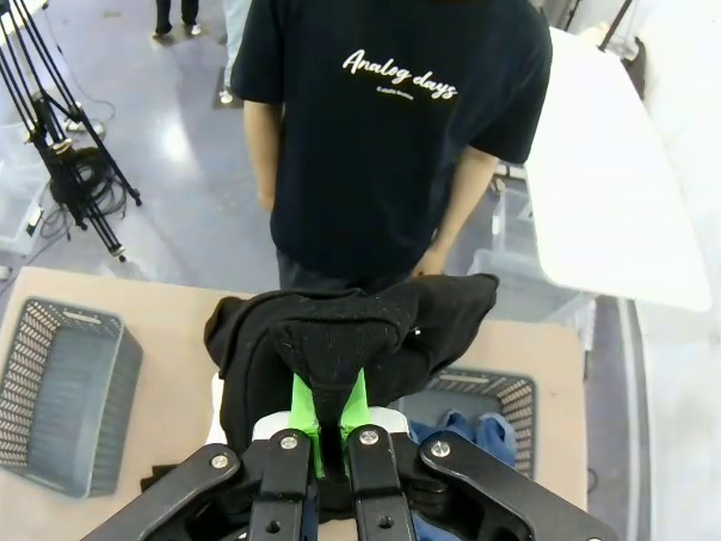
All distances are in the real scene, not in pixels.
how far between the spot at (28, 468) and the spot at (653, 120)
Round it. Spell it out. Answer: two hundred seventy-two centimetres
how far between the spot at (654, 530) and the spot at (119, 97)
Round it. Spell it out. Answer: three hundred fifty-three centimetres
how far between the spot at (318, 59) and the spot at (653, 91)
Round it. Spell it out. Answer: two hundred fifteen centimetres
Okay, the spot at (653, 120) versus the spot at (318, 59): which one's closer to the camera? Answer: the spot at (318, 59)
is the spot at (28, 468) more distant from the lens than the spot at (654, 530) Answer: no
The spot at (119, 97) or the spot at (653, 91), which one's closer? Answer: the spot at (653, 91)
